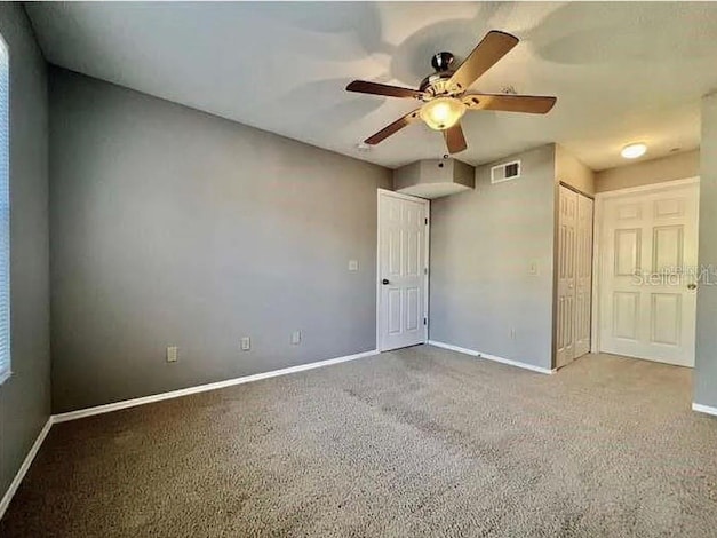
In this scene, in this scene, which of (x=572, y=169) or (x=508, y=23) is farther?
(x=572, y=169)

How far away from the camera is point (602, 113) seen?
2.81 m

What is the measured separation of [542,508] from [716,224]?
8.23 feet

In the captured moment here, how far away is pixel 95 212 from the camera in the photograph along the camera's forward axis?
8.16ft

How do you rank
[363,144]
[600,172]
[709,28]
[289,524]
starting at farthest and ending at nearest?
[600,172], [363,144], [709,28], [289,524]

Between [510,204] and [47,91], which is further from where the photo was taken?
[510,204]

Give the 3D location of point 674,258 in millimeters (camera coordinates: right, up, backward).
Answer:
(3647, 127, -3789)

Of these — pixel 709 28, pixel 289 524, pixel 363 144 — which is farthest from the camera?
pixel 363 144

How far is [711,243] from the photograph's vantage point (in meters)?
2.47

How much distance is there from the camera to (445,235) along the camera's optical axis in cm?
464

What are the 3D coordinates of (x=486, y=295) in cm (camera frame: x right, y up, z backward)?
(161, -34, -414)

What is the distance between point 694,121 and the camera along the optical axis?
292 centimetres

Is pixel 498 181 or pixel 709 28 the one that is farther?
pixel 498 181

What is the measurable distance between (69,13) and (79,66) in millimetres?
597

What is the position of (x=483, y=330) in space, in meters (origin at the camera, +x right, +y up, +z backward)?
(1.57, -0.77, -4.16)

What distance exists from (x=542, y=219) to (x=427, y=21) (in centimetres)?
253

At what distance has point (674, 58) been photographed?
2.07m

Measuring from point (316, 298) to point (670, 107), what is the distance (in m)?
3.60

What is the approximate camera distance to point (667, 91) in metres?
2.44

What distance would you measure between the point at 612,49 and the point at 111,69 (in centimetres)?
329

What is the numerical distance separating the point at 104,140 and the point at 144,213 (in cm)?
59

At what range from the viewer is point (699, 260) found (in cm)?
252

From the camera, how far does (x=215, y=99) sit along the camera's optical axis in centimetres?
271
